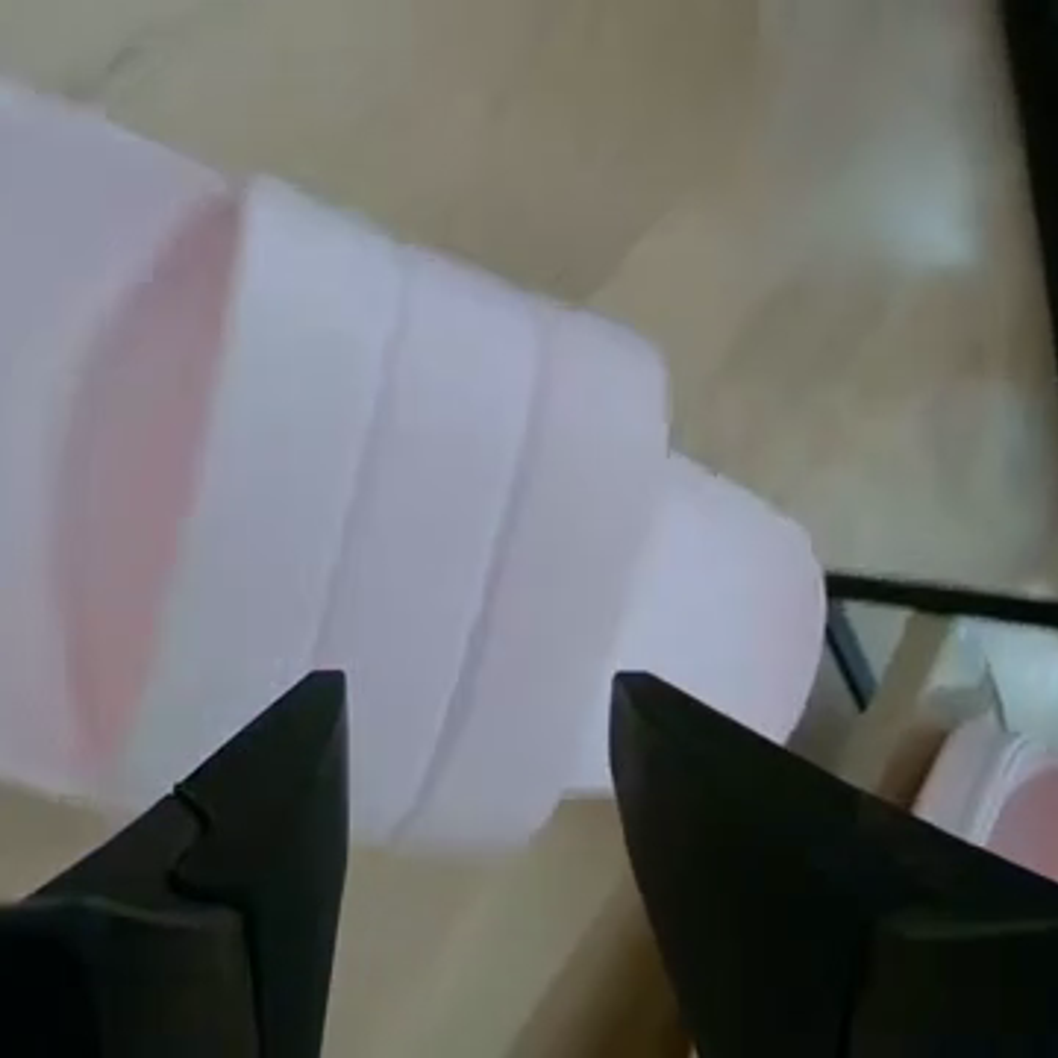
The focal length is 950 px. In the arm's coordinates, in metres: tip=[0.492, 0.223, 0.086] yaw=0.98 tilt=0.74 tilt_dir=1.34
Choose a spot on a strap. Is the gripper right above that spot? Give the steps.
Strap: pixel (448, 530)
Going straight down, the gripper lands at: (322, 655)
Gap right in the picture ≈ 0.018 m
Gap up in the picture ≈ 0.017 m
Picture right, in the arm's axes = (cos(yaw), sin(yaw)) = (cos(0.98), sin(0.98)) = (0.557, 0.830)
Picture up, in the arm's axes = (-sin(yaw), cos(yaw)) = (-0.830, 0.557)
Move = gap right × picture right + gap up × picture up = 0.018 × (0.557, 0.830) + 0.017 × (-0.830, 0.557) = (-0.004, 0.024) m
Target = tip + move = (0.492, 0.223) + (-0.004, 0.024) = (0.488, 0.247) m
Length of the move = √((-0.004)² + 0.024²) = 0.024 m
Lined up (within 0.02 m)? 0.024 ≥ 0.02, so no
